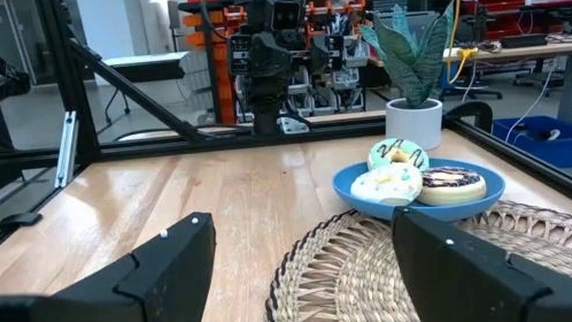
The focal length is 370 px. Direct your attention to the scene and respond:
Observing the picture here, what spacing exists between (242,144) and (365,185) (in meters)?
0.356

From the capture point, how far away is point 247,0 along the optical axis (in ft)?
1.945

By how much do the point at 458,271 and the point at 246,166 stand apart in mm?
586

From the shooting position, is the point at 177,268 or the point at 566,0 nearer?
the point at 177,268

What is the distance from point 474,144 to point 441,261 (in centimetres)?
66.2

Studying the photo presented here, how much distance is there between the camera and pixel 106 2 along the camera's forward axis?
463.7cm

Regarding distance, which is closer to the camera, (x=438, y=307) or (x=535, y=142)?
(x=438, y=307)

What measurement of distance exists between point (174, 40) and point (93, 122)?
4480mm

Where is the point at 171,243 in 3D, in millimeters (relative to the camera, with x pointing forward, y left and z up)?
(78, 24, -17)

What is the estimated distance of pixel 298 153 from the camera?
697 mm

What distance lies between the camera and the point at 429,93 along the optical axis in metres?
0.625

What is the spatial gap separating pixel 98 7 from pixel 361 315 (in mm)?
5432

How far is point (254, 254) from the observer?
405 mm

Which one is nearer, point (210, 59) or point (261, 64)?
point (261, 64)

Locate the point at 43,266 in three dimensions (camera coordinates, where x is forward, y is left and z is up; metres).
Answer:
(0.409, 0.276, -0.119)

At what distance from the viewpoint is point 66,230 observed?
48.2 cm

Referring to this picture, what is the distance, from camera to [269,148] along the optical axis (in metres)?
0.731

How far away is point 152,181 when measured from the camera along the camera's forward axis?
623mm

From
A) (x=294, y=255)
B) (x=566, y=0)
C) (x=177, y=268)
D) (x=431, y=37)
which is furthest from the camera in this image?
(x=566, y=0)

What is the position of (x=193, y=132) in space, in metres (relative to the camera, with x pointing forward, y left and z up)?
(0.736, 0.185, 0.056)

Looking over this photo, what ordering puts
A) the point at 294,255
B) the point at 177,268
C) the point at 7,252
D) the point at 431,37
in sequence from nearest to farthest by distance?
the point at 177,268, the point at 294,255, the point at 7,252, the point at 431,37

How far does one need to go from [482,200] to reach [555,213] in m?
0.107

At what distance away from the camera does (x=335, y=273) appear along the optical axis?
1.178 feet
